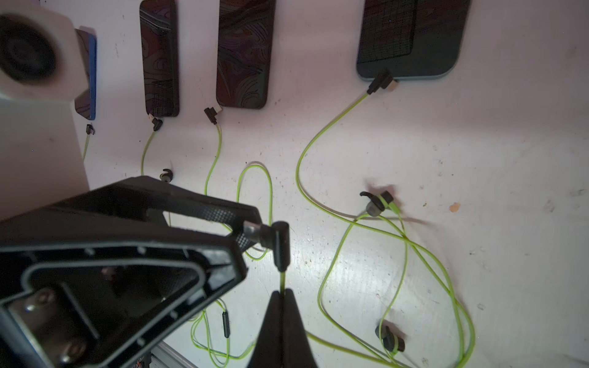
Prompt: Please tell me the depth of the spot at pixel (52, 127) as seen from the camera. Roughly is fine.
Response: That's 97 millimeters.

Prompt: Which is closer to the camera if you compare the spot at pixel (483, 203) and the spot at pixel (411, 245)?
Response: It looks like the spot at pixel (483, 203) is nearer.

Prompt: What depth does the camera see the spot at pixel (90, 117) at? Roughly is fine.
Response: 414 millimeters from the camera.

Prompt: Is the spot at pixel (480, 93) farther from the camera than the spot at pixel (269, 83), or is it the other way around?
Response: The spot at pixel (269, 83), it's more distant.

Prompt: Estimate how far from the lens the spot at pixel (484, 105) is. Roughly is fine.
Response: It's about 151 millimeters away.

